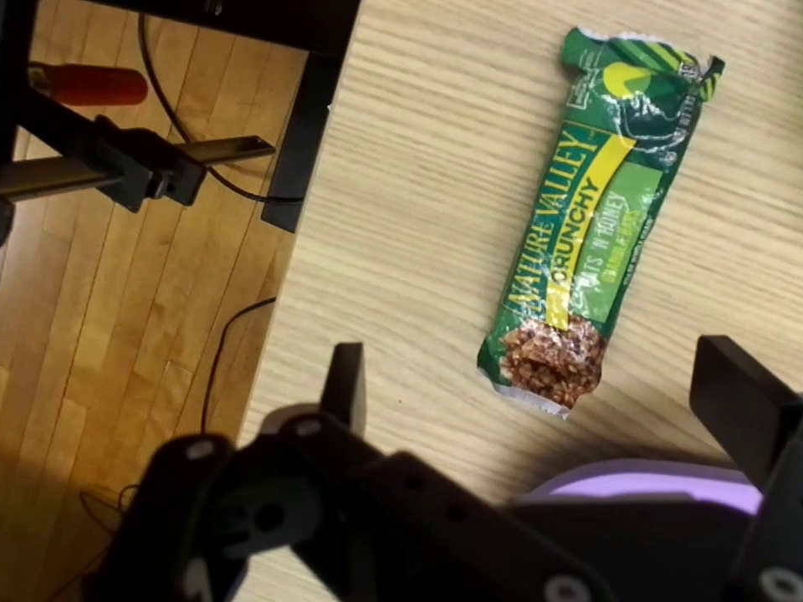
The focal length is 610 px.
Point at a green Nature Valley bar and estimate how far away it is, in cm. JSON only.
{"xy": [585, 226], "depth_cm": 20.0}
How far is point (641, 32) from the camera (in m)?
0.204
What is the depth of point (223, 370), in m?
1.121
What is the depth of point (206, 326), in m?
1.101
